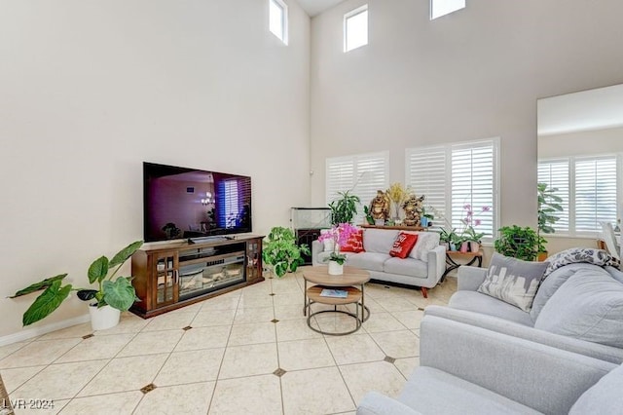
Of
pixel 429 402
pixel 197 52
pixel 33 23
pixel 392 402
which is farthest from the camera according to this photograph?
pixel 197 52

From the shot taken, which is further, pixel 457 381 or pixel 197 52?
pixel 197 52

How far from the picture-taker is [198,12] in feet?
12.4

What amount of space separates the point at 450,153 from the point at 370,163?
4.73ft

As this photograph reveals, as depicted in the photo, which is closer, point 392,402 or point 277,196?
point 392,402

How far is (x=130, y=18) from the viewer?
3074 mm

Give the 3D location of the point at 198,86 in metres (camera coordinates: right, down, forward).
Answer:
(-1.66, -1.77, 3.78)

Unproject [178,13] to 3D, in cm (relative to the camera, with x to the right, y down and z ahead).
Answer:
(-182, -265, 354)

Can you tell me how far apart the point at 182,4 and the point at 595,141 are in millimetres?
5777

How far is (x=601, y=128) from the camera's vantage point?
10.8 feet

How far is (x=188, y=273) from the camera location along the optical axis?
3.18 meters

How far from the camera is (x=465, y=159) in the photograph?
4301 mm

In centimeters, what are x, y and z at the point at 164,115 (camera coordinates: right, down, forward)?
(-192, -121, 340)

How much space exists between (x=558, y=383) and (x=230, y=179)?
12.7ft

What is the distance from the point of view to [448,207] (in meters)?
4.44

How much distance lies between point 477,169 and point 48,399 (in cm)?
539

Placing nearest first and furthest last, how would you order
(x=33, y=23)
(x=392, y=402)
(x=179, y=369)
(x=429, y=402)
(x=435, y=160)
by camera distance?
1. (x=392, y=402)
2. (x=429, y=402)
3. (x=179, y=369)
4. (x=33, y=23)
5. (x=435, y=160)

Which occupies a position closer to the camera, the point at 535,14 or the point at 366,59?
the point at 535,14

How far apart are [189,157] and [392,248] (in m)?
3.27

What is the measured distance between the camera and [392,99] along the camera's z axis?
16.3 feet

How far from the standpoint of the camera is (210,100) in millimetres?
3953

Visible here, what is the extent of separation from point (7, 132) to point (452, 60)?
19.1ft

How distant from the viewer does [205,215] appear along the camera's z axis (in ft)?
11.8
